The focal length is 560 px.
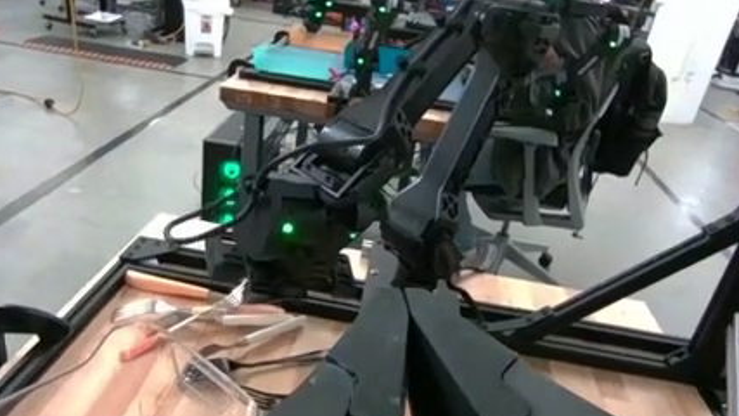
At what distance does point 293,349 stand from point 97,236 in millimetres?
2109

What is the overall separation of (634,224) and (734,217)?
295.4 centimetres

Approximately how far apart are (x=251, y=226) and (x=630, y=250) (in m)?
2.918

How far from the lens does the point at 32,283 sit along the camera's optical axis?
2088mm

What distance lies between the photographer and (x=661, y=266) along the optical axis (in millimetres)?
639

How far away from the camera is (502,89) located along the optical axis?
2.068 ft

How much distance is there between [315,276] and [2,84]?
4.415 meters

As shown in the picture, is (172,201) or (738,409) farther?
(172,201)

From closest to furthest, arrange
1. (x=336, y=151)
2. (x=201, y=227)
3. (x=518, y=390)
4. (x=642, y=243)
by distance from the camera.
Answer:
(x=518, y=390)
(x=336, y=151)
(x=201, y=227)
(x=642, y=243)

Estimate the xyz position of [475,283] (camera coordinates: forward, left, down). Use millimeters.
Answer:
(834, -156, 112)

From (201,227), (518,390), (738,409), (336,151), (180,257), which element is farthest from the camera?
(201,227)

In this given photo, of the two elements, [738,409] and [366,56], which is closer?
[738,409]

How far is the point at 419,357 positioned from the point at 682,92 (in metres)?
5.703

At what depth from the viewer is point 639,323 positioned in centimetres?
78.9

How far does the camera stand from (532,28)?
1.940ft

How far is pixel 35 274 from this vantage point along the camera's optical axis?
84.09 inches

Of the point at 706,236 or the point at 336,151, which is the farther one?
the point at 706,236

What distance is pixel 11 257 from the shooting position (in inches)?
87.30

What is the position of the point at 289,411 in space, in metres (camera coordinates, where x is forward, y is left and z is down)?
(0.061, 0.009, 0.022)

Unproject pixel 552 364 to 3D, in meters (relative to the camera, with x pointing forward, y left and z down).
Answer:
(0.695, -0.227, 0.194)

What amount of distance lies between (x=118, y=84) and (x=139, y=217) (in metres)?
2.276

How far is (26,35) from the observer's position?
17.123 feet

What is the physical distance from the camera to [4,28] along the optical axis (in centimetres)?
520.0
